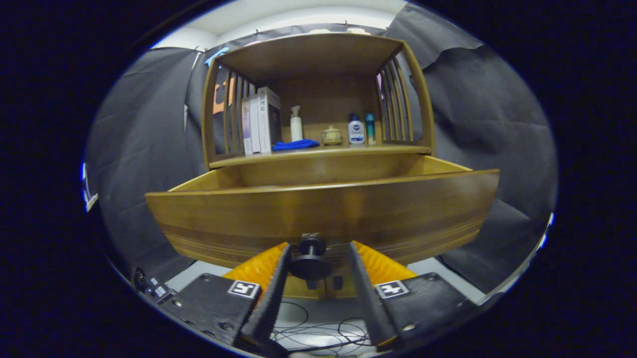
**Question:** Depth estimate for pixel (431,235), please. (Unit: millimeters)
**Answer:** 145 mm from the camera.

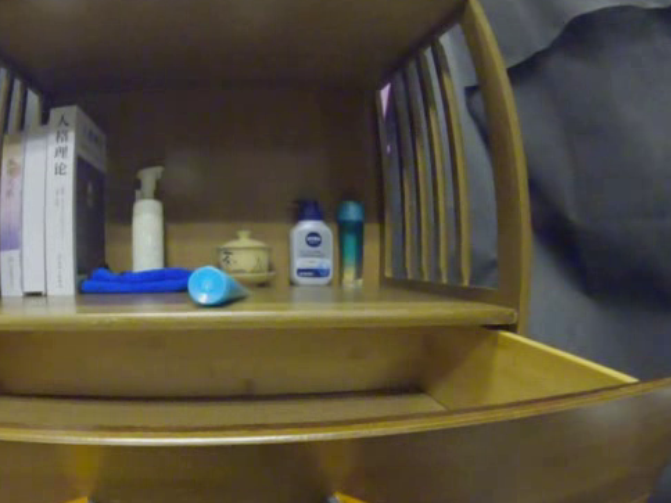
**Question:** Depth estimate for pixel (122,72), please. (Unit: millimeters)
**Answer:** 558 mm from the camera.

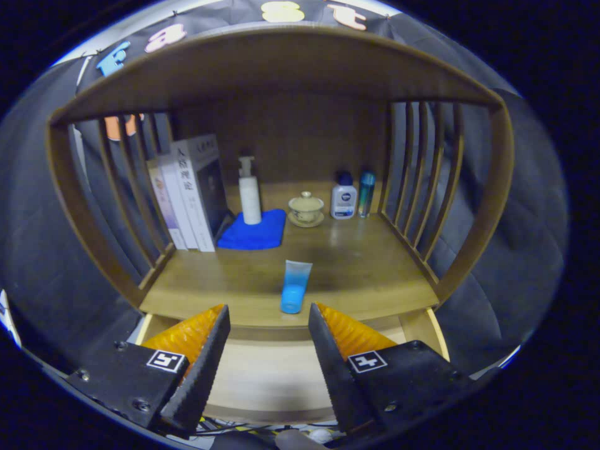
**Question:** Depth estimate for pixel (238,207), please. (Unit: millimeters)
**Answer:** 527 mm from the camera.

